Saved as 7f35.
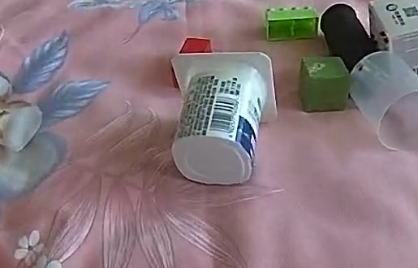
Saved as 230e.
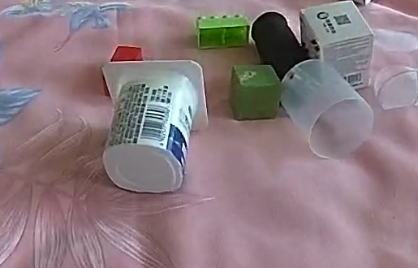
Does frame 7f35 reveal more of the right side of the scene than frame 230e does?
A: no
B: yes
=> A
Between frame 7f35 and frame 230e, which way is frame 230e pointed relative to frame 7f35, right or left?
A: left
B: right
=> B
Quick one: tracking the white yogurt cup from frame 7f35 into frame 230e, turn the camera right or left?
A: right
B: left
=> B
